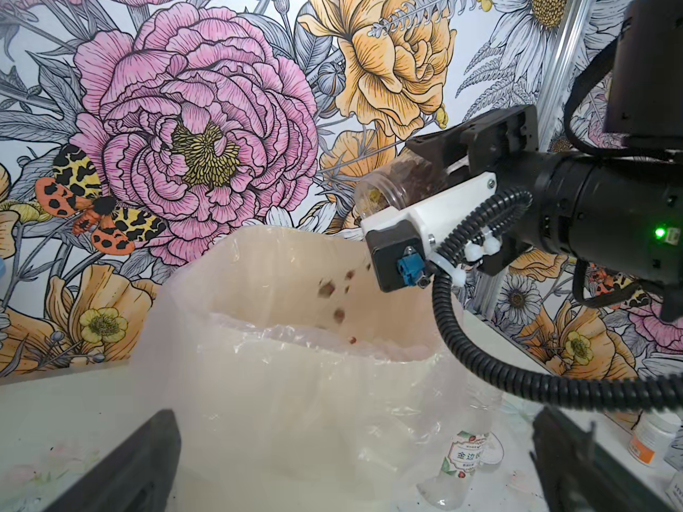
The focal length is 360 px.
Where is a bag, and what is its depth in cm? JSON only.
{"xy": [303, 369], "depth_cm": 22.1}
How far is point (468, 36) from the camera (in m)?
0.700
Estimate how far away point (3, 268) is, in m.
0.393
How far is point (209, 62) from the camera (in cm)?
50.0
